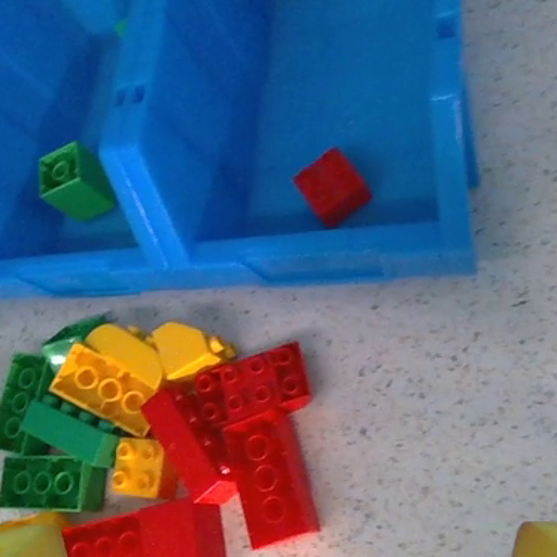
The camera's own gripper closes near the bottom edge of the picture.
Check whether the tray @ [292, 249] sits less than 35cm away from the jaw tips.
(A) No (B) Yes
(B) Yes
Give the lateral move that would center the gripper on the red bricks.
0.7cm to the left.
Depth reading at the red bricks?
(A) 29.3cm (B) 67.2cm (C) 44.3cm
(A) 29.3cm
